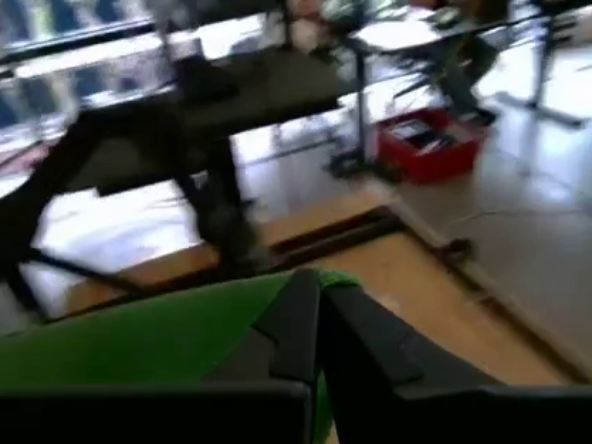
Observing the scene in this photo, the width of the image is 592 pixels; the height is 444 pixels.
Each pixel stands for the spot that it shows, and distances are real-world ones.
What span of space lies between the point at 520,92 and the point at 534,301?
2255mm

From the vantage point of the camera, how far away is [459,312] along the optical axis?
0.795m

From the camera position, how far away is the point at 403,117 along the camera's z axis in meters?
3.095

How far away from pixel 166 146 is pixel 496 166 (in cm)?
247.4

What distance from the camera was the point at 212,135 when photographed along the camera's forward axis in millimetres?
1129

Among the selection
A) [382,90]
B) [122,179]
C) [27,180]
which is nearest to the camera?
[27,180]

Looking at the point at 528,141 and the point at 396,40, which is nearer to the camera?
the point at 396,40

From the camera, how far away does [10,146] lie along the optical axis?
10.126 ft

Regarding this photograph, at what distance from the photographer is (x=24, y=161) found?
3.167 metres

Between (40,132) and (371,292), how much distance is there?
10.429 feet

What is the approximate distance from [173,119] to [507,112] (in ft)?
10.476

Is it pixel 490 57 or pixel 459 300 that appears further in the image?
pixel 490 57

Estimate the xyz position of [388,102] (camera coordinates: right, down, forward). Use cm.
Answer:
(70.5, -91.7, 353.7)

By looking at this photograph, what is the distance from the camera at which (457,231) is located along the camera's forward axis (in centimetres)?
229.1

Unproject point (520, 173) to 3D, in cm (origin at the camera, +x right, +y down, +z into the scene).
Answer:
(127.1, -27.5, 264.7)

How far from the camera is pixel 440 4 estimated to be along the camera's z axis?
9.278 feet

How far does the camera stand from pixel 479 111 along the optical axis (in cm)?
320.5

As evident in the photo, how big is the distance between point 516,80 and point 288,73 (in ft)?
9.731

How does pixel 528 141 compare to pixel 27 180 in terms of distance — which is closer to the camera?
pixel 27 180

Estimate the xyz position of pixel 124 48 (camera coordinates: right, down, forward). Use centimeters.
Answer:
(-125.5, -126.2, 325.0)

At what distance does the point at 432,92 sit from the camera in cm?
346.4

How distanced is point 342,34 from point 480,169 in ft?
3.708

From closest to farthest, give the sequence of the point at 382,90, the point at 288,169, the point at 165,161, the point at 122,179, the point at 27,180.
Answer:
the point at 27,180, the point at 165,161, the point at 122,179, the point at 288,169, the point at 382,90
